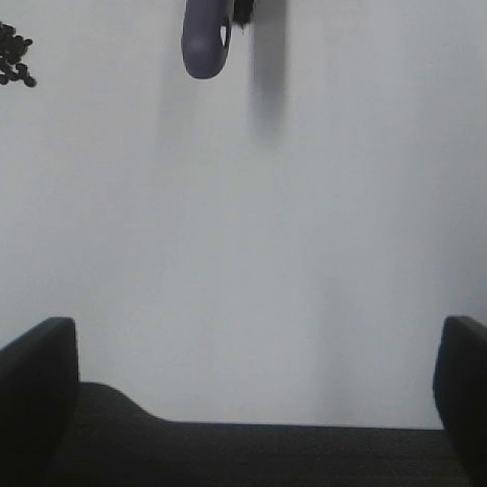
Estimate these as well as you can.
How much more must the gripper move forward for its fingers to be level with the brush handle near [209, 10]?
0.243 meters forward.
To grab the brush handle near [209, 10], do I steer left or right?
Going by the photo, left.
